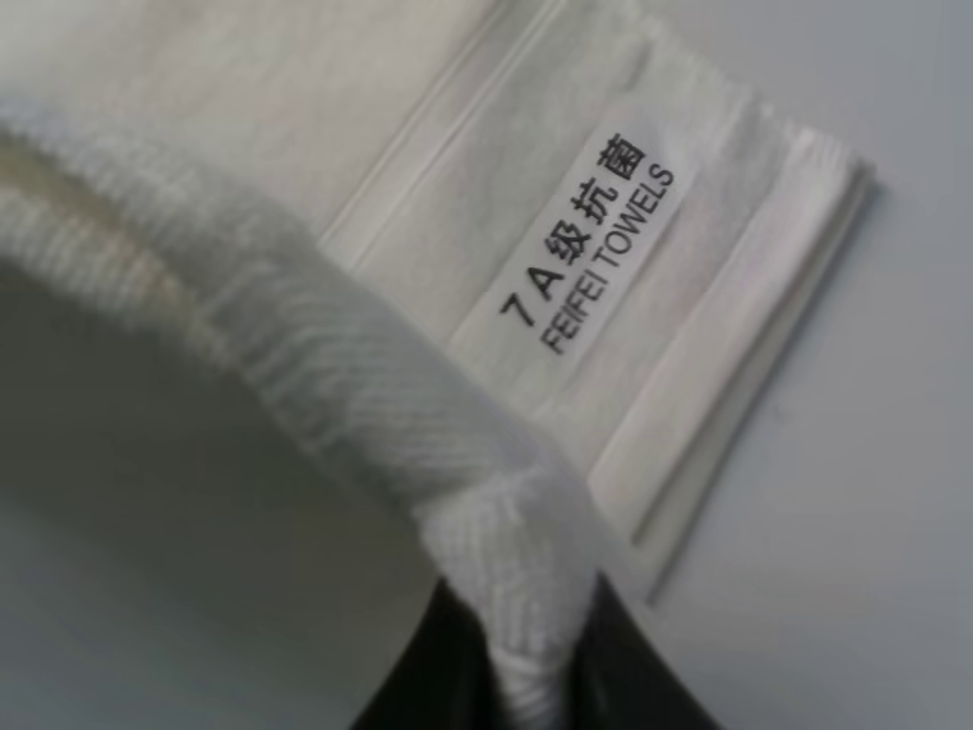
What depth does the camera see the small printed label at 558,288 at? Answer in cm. That's 24.3 centimetres.
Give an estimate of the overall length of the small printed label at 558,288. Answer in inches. I'd guess 3.2 inches.
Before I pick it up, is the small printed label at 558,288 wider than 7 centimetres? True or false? false
